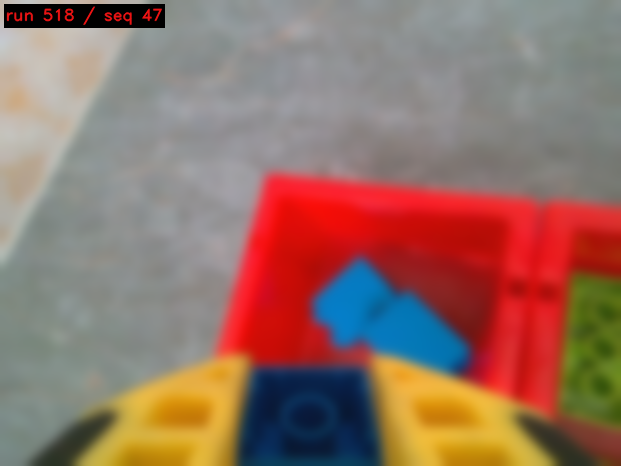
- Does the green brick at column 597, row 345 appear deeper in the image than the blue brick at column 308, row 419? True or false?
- true
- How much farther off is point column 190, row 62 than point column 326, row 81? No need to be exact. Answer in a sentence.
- Point column 190, row 62 is farther by 2 inches.
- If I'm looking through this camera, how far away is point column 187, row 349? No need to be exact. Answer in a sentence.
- It's about 10 inches away.
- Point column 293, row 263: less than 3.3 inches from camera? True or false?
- false
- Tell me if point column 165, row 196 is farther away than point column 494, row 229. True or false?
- true
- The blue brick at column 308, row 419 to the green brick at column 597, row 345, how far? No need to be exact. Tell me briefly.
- About 6 inches apart.
